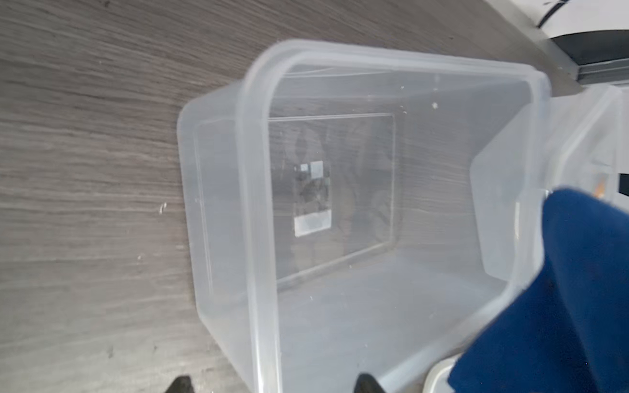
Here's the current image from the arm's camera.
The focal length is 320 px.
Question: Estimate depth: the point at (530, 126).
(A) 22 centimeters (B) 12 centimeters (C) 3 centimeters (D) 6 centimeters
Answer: (A)

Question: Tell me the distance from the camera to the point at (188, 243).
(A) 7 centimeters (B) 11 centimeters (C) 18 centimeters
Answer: (C)

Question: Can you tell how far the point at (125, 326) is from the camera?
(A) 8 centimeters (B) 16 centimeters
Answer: (B)

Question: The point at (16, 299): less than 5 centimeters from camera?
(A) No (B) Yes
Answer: (A)

